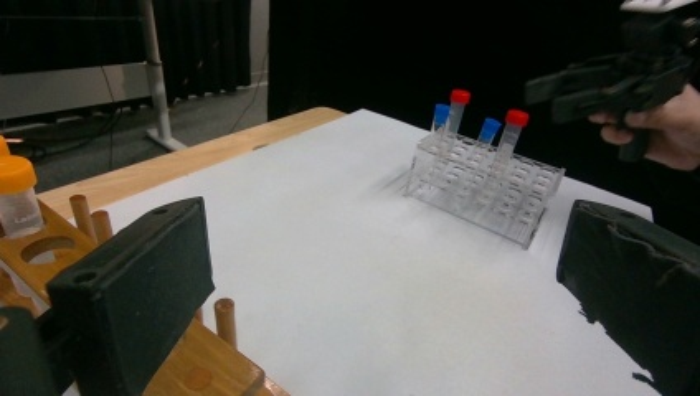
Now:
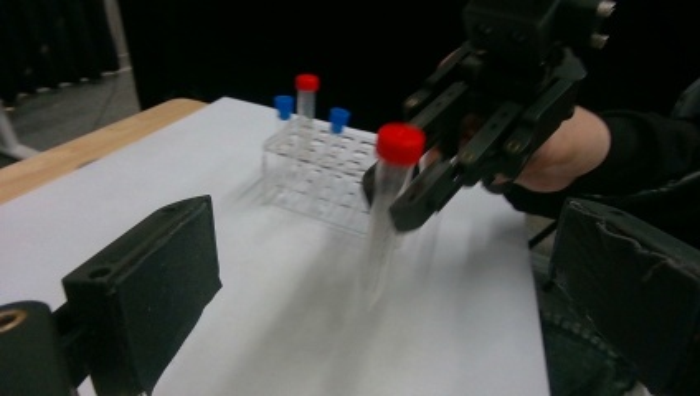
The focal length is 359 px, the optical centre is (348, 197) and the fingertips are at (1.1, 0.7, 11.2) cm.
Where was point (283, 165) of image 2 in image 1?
[429, 163]
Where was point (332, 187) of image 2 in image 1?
[471, 185]
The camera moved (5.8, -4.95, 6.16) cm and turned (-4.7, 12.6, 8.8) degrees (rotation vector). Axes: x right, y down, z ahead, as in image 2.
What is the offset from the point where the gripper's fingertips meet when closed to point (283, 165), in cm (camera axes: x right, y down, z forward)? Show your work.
Same point in image 1: (429, 163)
Lens distortion: small
Corrected for the turn = (429, 163) rotated by (4.7, -12.6, -8.8) degrees = (341, 128)
Disparity in x = 341 - 283 = 58 px
Pixels from centre = 341 - 348 = -7 px
Depth = (focal length * move right - pixels from centre * move ahead) / disparity = (359 * 5.8 - (-7) * 6.16) / 58 = (2082.2 - (-43.12)) / 58 = 2125.32 / 58 = 36.6 cm
Right of the camera = (x - centre x) * depth / focal length = (283 - 348) * 36.6 / 359 = -6.6 cm
Down from the camera = (y - centre y) * depth / focal length = (165 - 197) * 36.6 / 359 = -3.3 cm
Offset = (right, down, depth) - fingertips = (-6.6, -3.3, 36.6) - (1.1, 0.7, 11.2) = (-7.7, -4.0, 25.4) cm
Would closing now pinch that exact spot? no
